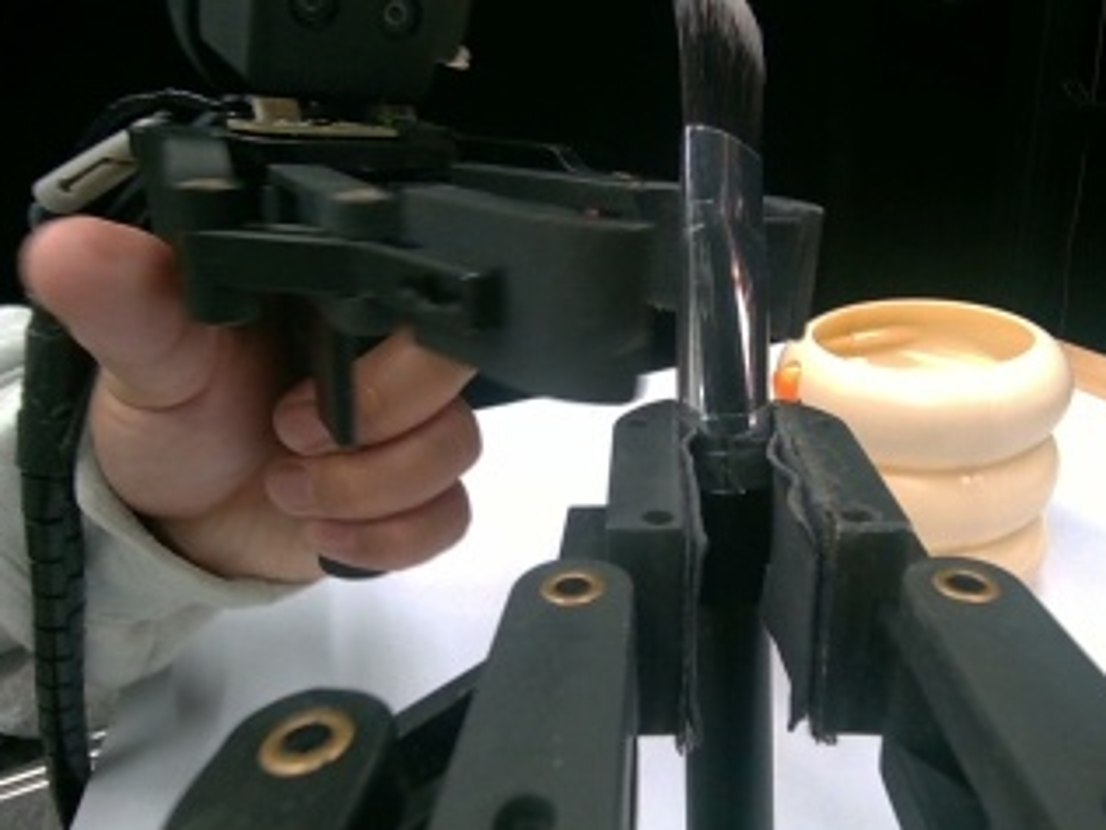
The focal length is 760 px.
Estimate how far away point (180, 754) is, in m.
0.249
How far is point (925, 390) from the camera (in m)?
0.238
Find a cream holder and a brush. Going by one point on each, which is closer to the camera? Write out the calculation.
Cream holder: pixel (943, 376), depth ≈ 24.0 cm
Brush: pixel (719, 50), depth ≈ 9.3 cm
Depths: 9.3 < 24.0
Closer to the camera: brush
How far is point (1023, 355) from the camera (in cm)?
24.9
